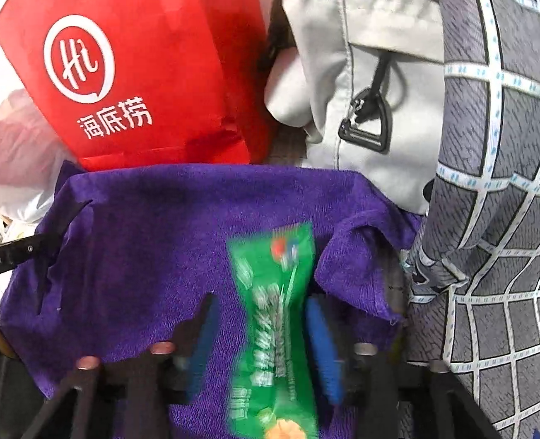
(1) How far is the spot at pixel 156,169 from where the picture was taken in cm? Answer in a sentence.
Solution: The depth is 20.8cm.
(2) i need the depth for the spot at pixel 194,101
[cm] Tell me briefly.
Solution: Roughly 15.8cm.
(3) With the spot at pixel 309,170 as zero, what's the depth of the spot at pixel 103,187 in cm? Tell me briefly.
Solution: 5.4cm behind.
